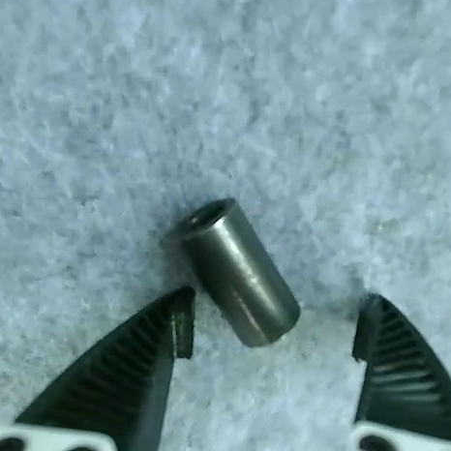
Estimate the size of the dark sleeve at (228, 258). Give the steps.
Physical size: about 3.7 cm
Endpoints: (198, 208), (277, 339)
Apparent size = sqrt((277 - 198)^2 + (339 - 208)^2) = 153 px
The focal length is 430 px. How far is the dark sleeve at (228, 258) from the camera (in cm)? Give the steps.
Depth = focal length * physical size / apparent size = 430 * 3.7 / 153 = 10.4 cm
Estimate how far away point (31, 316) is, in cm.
12.0
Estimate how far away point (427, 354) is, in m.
0.09
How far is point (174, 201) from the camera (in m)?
0.11
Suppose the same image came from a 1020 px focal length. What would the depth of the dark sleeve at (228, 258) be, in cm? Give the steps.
Depth = focal length * physical size / apparent size = 1020 * 3.7 / 153 = 24.7 cm
